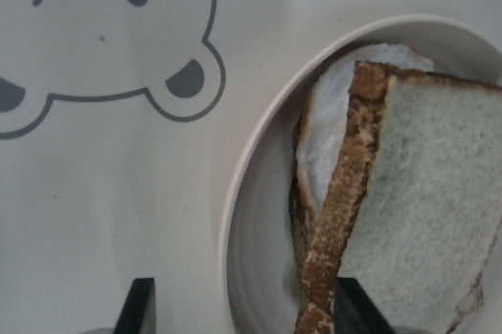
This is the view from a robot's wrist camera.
Which is closer to the end-of-arm tool, the plate at pixel 260,284 or the bread at pixel 421,186?
plate
